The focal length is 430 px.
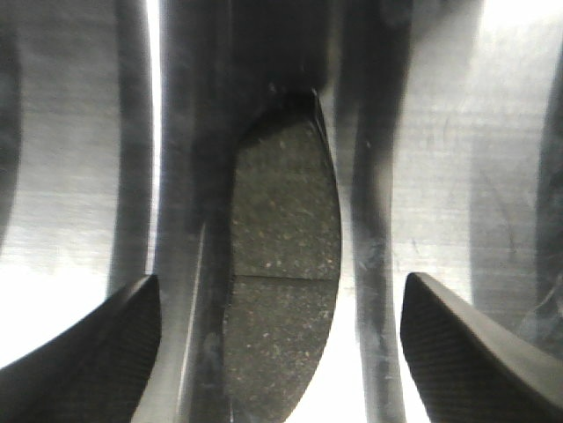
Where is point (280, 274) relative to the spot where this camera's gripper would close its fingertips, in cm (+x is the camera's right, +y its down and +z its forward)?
(-0.1, -0.6, 1.5)

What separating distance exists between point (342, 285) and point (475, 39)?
0.095 metres

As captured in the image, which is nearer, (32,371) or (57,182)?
(32,371)

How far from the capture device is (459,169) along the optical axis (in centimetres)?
15.1

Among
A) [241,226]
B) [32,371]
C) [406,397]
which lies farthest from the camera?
[406,397]

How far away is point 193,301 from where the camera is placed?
165mm

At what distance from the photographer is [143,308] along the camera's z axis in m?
0.105

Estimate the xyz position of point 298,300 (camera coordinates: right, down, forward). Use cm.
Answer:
(0.5, 3.3, 13.7)

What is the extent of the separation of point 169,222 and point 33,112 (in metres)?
0.057

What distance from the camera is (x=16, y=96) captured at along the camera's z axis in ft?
0.470

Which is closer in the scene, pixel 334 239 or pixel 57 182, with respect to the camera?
pixel 334 239

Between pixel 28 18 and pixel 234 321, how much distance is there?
0.380ft

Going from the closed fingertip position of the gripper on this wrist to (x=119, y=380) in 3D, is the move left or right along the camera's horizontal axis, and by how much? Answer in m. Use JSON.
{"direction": "left", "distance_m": 0.035}

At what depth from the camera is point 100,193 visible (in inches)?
6.02

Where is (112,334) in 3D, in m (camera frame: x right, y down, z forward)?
(-0.035, 0.028, 0.088)

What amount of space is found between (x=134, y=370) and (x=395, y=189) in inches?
3.95

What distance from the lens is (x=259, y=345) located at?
141 millimetres

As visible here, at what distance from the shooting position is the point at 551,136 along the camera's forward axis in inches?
5.80

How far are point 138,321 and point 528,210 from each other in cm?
13.2

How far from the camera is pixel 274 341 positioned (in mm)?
141

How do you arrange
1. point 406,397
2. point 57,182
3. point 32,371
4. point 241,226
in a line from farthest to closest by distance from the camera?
point 406,397, point 57,182, point 241,226, point 32,371

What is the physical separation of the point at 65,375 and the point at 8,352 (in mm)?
128

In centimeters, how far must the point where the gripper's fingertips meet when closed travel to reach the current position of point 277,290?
1.6

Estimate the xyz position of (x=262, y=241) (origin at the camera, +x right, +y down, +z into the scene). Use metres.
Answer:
(-0.006, 0.014, 0.132)

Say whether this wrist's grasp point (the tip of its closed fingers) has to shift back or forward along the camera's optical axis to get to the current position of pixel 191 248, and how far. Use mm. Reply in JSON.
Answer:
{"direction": "forward", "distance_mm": 38}

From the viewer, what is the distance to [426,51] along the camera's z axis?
0.463ft
